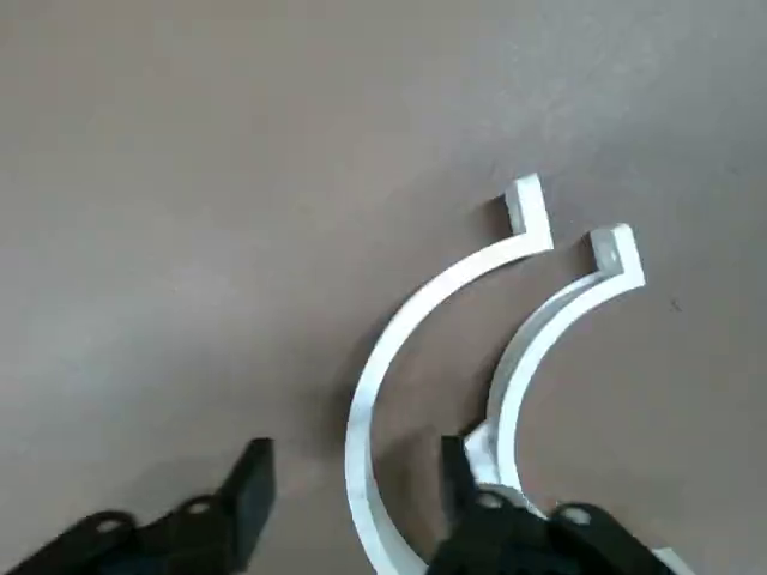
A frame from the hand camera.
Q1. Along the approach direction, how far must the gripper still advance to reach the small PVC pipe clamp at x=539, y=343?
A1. 1.1 cm

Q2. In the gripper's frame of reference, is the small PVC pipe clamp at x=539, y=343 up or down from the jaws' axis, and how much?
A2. Up by 3.5 cm

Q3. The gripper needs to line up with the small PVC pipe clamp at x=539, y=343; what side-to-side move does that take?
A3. Right by 6.3 cm

